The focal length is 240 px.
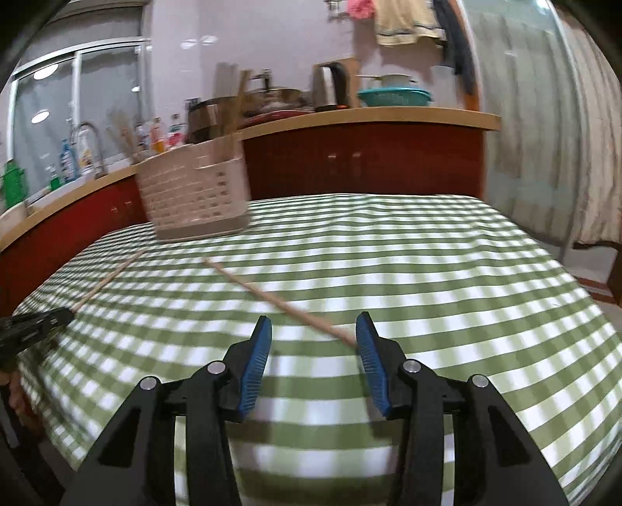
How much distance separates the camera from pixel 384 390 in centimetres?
6.8

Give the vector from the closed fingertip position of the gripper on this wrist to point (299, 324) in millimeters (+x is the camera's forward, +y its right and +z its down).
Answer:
(30, -10, 5)

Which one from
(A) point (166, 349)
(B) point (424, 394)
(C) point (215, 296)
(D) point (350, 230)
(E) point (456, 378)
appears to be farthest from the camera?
(D) point (350, 230)

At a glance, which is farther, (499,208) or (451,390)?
(499,208)

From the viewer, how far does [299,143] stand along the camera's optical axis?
64.2 centimetres

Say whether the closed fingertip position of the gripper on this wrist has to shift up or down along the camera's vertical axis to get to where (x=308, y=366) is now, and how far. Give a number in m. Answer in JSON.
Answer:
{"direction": "down", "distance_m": 0.022}

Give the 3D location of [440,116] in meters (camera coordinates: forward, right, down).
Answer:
(0.414, 0.292, -0.334)

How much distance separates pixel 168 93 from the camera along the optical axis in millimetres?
1094

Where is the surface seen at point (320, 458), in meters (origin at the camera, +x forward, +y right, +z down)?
(0.078, 0.003, 0.085)

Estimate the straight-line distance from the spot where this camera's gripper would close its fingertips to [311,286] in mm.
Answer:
70

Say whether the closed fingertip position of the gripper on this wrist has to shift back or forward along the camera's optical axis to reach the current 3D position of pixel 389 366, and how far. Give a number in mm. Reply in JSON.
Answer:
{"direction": "back", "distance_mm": 50}

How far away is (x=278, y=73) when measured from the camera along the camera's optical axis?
103.6 cm

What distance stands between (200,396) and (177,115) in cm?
153.9

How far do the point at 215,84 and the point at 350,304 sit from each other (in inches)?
71.57

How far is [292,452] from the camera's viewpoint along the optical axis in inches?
3.23

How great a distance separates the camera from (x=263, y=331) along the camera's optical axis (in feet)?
0.36

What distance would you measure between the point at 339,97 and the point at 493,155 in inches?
35.36

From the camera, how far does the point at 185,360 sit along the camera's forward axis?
0.13 m

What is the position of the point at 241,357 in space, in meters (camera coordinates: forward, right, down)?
(0.085, -0.027, 0.036)

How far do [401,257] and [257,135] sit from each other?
2.192ft

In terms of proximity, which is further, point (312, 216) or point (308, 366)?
point (312, 216)

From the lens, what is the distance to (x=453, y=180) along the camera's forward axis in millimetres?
490

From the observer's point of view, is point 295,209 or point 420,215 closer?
point 420,215

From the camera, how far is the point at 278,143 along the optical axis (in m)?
0.67

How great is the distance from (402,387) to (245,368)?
5.6 cm

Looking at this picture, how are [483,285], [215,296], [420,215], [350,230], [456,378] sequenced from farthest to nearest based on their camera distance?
1. [420,215]
2. [350,230]
3. [215,296]
4. [483,285]
5. [456,378]

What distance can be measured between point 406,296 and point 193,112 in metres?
1.22
